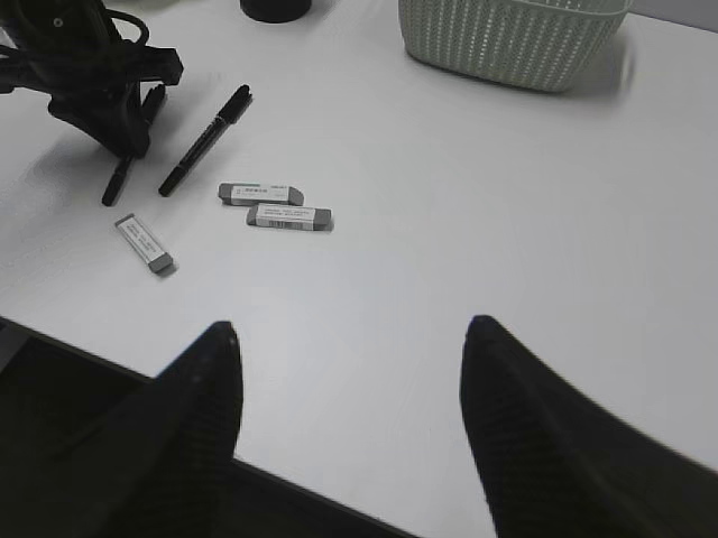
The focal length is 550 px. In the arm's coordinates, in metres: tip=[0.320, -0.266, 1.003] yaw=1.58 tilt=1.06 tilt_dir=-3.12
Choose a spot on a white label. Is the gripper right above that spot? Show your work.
White label: pixel (132, 230)
Going straight down, the gripper lands at: (362, 535)
Gap right in the image ≈ -0.158 m
Gap up in the image ≈ 0.194 m
Image right, in the arm's axes = (cos(yaw), sin(yaw)) = (cos(1.58), sin(1.58)) = (-0.009, 1.000)
Image up, in the arm's axes = (-sin(yaw), cos(yaw)) = (-1.000, -0.009)
Move = gap right × image right + gap up × image up = -0.158 × (-0.009, 1.000) + 0.194 × (-1.000, -0.009) = (-0.193, -0.160) m
Goal = tip + move = (0.320, -0.266) + (-0.193, -0.160) = (0.127, -0.426) m
Length of the move = √((-0.193)² + (-0.160)²) = 0.251 m
Lined up (within 0.02 m)? 0.251 ≥ 0.02, so no
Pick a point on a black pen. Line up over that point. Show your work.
Black pen: pixel (228, 117)
Going straight down, the gripper lands at: (362, 535)
Gap right in the image ≈ -0.107 m
Gap up in the image ≈ 0.319 m
Image right, in the arm's axes = (cos(yaw), sin(yaw)) = (cos(1.58), sin(1.58)) = (-0.009, 1.000)
Image up, in the arm's axes = (-sin(yaw), cos(yaw)) = (-1.000, -0.009)
Move = gap right × image right + gap up × image up = -0.107 × (-0.009, 1.000) + 0.319 × (-1.000, -0.009) = (-0.318, -0.110) m
Goal = tip + move = (0.320, -0.266) + (-0.318, -0.110) = (0.002, -0.376) m
Length of the move = √((-0.318)² + (-0.110)²) = 0.336 m
Lined up before the move (within 0.02 m)? 0.336 ≥ 0.02, so no
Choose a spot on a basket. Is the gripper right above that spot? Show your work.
Basket: pixel (527, 44)
Going straight down, the gripper lands at: (362, 535)
Gap right in the image ≈ 0.150 m
Gap up in the image ≈ 0.367 m
Image right, in the arm's axes = (cos(yaw), sin(yaw)) = (cos(1.58), sin(1.58)) = (-0.009, 1.000)
Image up, in the arm's axes = (-sin(yaw), cos(yaw)) = (-1.000, -0.009)
Move = gap right × image right + gap up × image up = 0.150 × (-0.009, 1.000) + 0.367 × (-1.000, -0.009) = (-0.368, 0.147) m
Goal = tip + move = (0.320, -0.266) + (-0.368, 0.147) = (-0.048, -0.119) m
Length of the move = √((-0.368)² + 0.147²) = 0.396 m
Lined up (within 0.02 m)? 0.396 ≥ 0.02, so no
